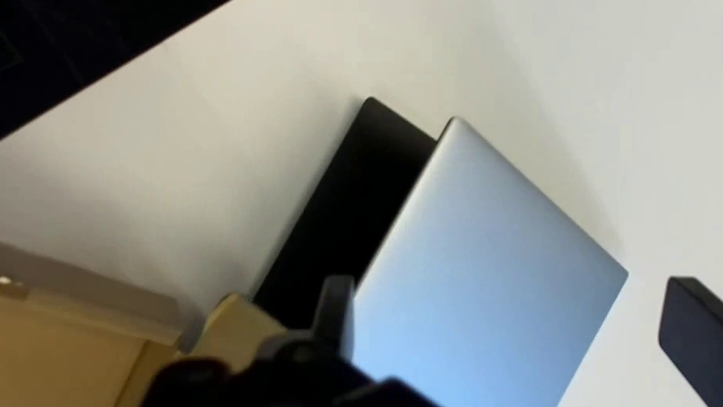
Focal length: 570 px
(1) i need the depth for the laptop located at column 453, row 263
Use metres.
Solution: 0.26
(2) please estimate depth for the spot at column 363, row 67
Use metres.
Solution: 0.30
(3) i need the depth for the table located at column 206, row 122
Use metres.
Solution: 0.28
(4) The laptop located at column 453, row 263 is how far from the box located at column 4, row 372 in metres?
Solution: 0.20
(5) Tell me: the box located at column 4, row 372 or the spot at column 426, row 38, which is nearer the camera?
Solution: box located at column 4, row 372
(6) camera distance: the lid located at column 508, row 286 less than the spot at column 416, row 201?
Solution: Nope
